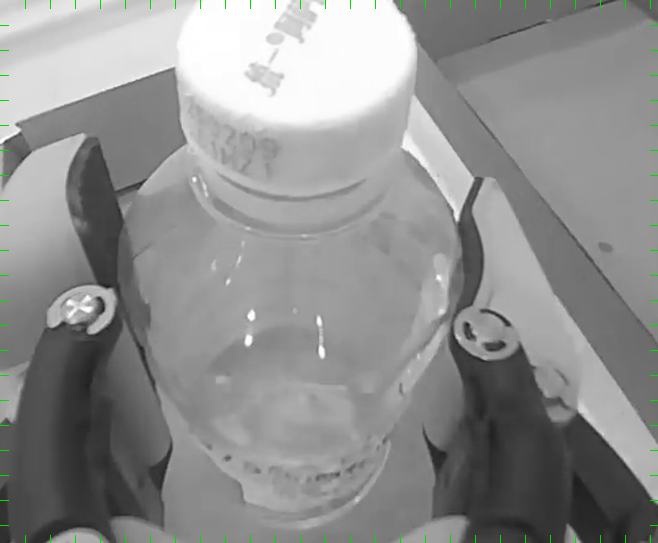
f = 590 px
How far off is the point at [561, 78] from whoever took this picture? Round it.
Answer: 16 inches.
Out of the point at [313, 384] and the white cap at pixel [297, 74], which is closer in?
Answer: The white cap at pixel [297, 74].
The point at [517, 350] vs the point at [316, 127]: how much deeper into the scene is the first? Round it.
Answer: 1 inch.
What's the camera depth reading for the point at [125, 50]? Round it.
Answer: 73 inches.
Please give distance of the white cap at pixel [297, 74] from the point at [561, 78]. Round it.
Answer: 16 inches.
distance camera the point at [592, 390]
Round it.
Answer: 12 inches.
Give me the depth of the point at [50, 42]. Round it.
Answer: 77 inches.
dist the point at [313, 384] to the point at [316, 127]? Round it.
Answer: 2 inches.
